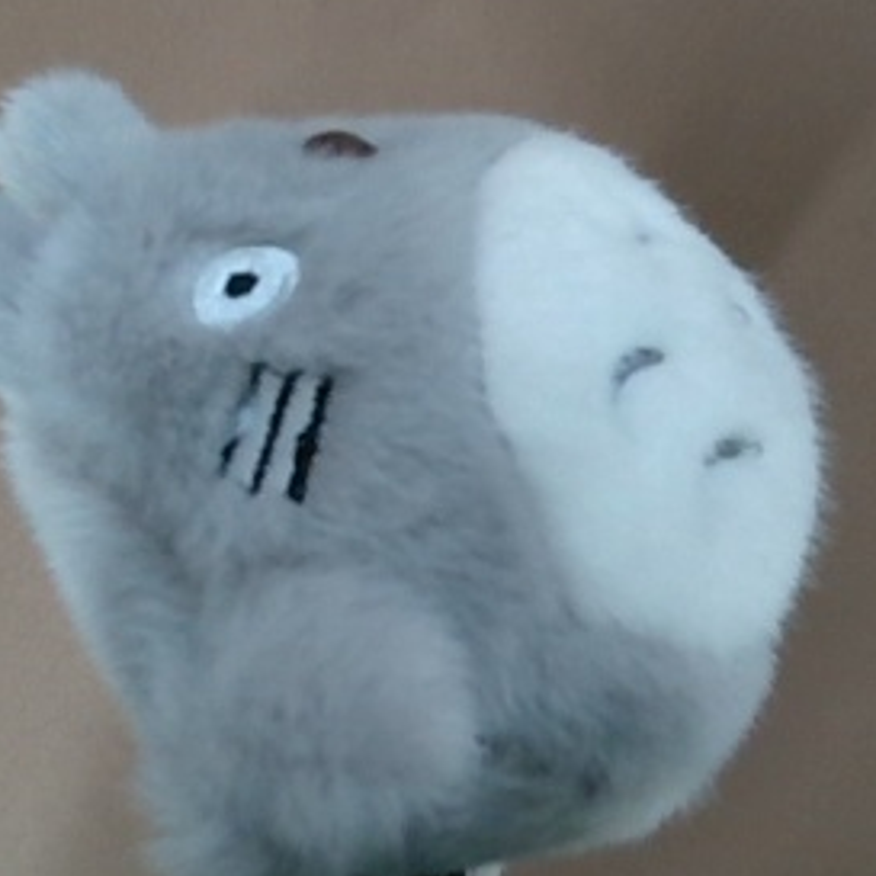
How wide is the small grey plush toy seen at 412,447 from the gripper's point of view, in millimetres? 77 mm
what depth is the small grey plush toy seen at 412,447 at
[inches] 4.7 in
